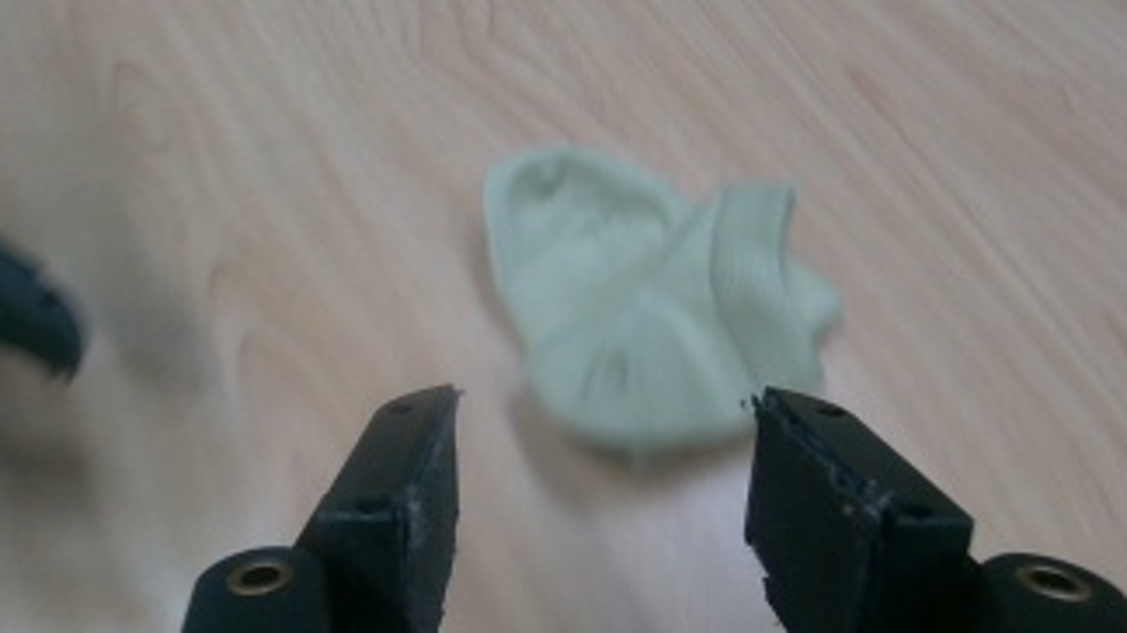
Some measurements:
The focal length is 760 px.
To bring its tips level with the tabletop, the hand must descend 3.0 inches.
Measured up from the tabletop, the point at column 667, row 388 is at 0.6 inches.
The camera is 7.1 inches above the tabletop.
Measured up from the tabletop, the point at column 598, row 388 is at 0.6 inches.
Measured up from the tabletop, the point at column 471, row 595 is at 0.0 inches.
